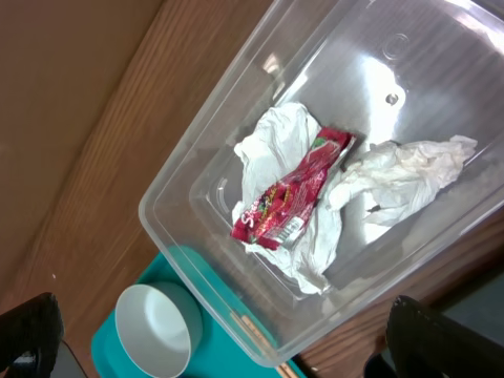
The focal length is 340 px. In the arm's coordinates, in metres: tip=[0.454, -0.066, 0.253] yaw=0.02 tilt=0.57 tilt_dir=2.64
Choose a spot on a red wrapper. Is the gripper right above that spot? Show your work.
Red wrapper: pixel (294, 189)
Going straight down, the gripper lands at: (352, 193)
Gap right in the image ≈ -0.049 m
Gap up in the image ≈ 0.000 m
Image right, in the arm's axes = (cos(yaw), sin(yaw)) = (cos(0.02), sin(0.02)) = (1.000, 0.020)
Image up, in the arm's axes = (-sin(yaw), cos(yaw)) = (-0.020, 1.000)
Move = gap right * image right + gap up * image up = -0.049 * (1.000, 0.020) + 0.000 * (-0.020, 1.000) = (-0.049, -0.001) m
Goal = tip + move = (0.454, -0.066) + (-0.049, -0.001) = (0.405, -0.067) m
Distance to move = sqrt((-0.049)^2 + (-0.001)^2) = 0.049 m
Lined up (within 0.02 m)? 0.049 >= 0.02, so no
